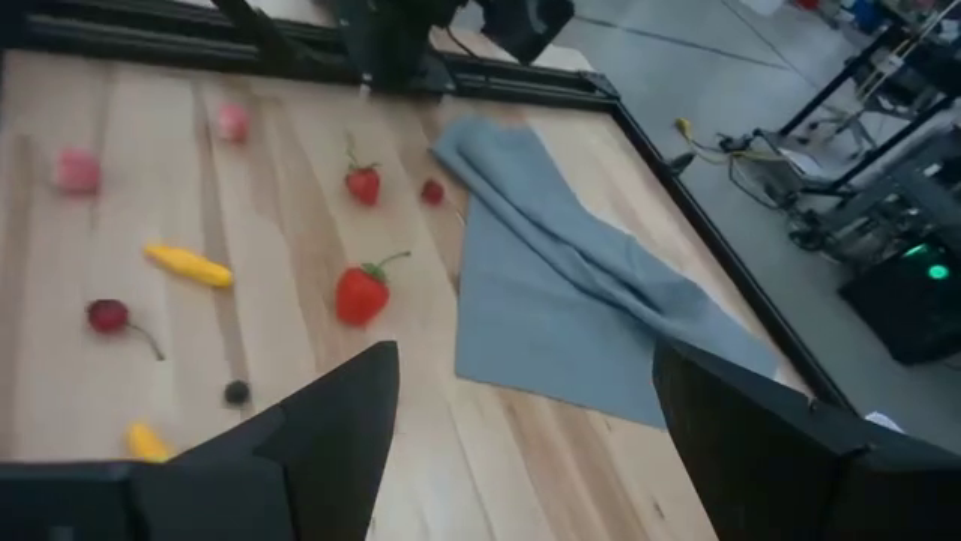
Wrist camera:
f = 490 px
The pink berry seen at <78, 164> has a depth from the camera of 0.35 m.
Getting the TCP in line with the pink berry seen at <78, 164> takes 0.31 m left and 0.01 m up.
